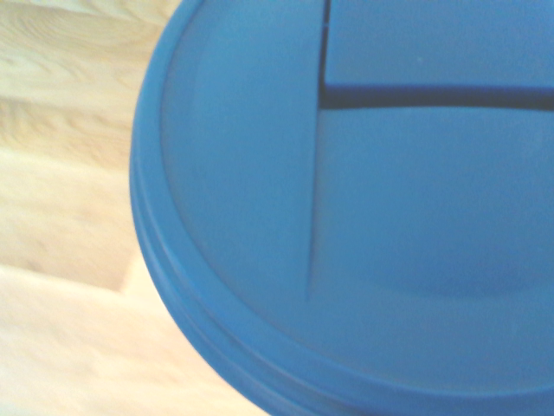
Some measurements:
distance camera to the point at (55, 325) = 41.7 centimeters
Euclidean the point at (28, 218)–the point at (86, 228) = 5.1 centimeters
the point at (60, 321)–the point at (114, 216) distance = 9.2 centimeters
